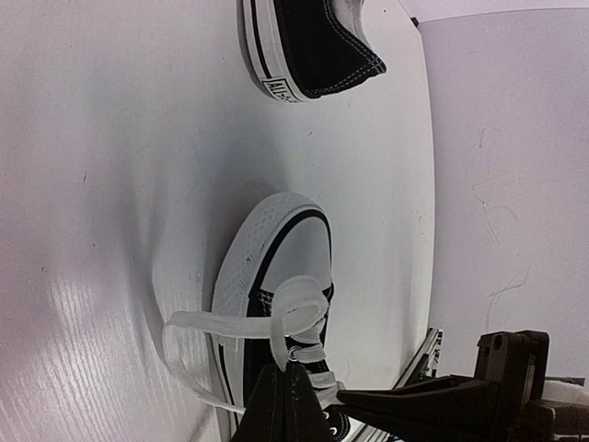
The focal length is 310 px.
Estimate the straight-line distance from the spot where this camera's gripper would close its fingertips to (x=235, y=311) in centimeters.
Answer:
6.2

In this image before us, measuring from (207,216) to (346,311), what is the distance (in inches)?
7.52

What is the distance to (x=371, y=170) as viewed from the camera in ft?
1.097

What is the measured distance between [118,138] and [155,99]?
0.028m

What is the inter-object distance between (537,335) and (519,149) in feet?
1.921

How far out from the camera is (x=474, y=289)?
0.599 meters

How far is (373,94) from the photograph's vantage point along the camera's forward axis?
1.127 ft

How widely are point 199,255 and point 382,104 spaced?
0.310 meters

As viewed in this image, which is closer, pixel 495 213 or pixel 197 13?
pixel 197 13

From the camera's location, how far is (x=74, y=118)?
4.09 inches

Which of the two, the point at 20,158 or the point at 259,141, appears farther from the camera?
the point at 259,141

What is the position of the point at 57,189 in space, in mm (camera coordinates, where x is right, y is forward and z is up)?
(-90, 101, 10)

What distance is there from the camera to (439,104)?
630 mm

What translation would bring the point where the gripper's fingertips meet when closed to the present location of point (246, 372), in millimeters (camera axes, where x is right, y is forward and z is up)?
(-22, 56, -30)

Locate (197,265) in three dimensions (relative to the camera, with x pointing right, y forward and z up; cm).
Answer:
(-4.7, 15.8, -2.6)

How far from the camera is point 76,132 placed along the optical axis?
10.5cm

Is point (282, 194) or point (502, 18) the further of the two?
point (502, 18)

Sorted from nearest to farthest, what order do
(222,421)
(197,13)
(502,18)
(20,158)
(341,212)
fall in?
1. (20,158)
2. (197,13)
3. (222,421)
4. (341,212)
5. (502,18)

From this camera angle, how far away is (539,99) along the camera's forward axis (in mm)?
485

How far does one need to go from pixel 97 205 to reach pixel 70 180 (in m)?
0.016

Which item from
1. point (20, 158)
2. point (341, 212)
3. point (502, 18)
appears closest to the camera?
point (20, 158)

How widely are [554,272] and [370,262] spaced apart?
19.63 inches

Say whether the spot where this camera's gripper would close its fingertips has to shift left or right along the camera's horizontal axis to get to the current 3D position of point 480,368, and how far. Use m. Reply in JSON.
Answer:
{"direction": "right", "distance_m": 0.114}

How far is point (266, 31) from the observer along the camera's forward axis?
0.163 meters

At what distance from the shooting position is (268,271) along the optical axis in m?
0.153

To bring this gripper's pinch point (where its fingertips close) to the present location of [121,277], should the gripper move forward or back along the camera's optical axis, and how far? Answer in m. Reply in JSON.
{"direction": "forward", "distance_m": 0.030}

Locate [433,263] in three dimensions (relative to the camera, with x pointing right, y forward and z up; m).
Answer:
(0.334, 0.653, -0.110)
